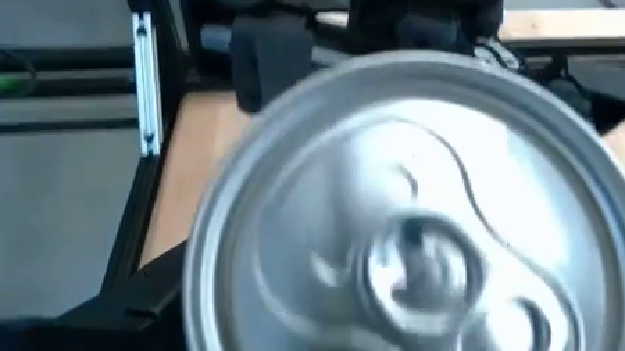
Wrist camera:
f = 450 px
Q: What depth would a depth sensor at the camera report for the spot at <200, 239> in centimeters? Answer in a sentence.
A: From where the picture was taken, the spot at <200, 239> is about 6.8 cm away.
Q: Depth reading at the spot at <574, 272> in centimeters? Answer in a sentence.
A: From the lens, the spot at <574, 272> is about 6.7 cm away.
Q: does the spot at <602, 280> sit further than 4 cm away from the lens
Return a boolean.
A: True
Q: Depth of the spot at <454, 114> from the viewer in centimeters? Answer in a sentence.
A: From the viewpoint of this photo, the spot at <454, 114> is 7.5 cm away.
